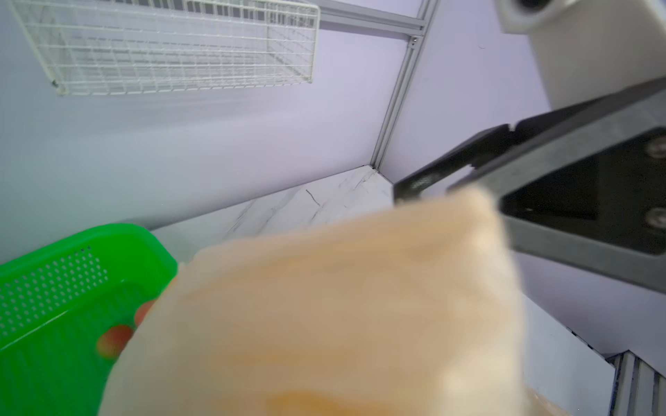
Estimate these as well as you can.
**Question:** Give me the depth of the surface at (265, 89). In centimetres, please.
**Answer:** around 48.0 centimetres

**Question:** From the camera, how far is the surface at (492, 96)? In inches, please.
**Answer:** around 21.5 inches

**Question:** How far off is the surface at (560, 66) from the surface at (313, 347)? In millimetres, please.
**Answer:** around 166 millimetres

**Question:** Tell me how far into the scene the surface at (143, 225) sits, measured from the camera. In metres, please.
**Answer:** around 0.486 metres

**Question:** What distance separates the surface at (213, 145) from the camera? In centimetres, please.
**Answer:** around 48.2 centimetres

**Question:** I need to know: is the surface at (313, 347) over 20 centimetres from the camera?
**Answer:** no

